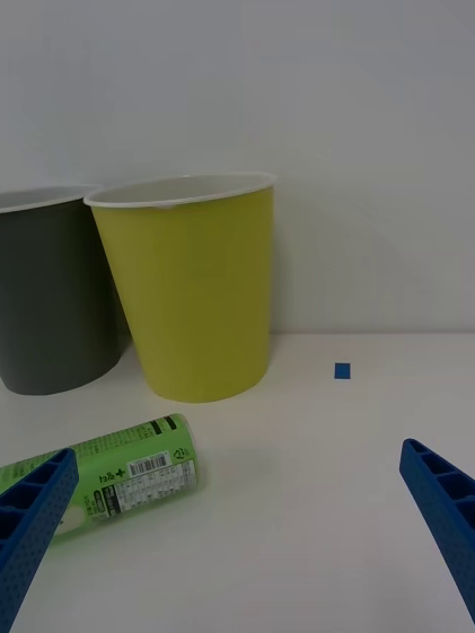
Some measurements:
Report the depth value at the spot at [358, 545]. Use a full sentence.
The photo places the spot at [358, 545] at a depth of 12.4 inches.
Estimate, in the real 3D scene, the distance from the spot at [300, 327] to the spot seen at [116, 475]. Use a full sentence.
Measured point to point, the spot at [300, 327] and the spot seen at [116, 475] are 14.6 inches apart.
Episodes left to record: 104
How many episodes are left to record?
There are 104 episodes left to record.
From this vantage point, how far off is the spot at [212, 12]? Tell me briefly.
The spot at [212, 12] is at a depth of 19.4 inches.
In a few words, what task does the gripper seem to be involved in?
Possibly picking up tabletop objects
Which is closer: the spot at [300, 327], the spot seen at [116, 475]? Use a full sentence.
Between the spot seen at [116, 475] and the spot at [300, 327], the nearer to the camera turns out to be the spot seen at [116, 475].
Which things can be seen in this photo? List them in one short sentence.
There are a yellow cup-like container, a dark grey one, a green labelled cylinder, a small blue square and two blue gripper fingers.
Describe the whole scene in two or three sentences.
A yellow cup-like container and a dark grey one stand side by side on a white surface in front of a pale wall. A green cylinder with printed text and a barcode lies on its side in front of them, and a small blue square is off to the right. Blue gripper fingers reach in from the left and right edges.
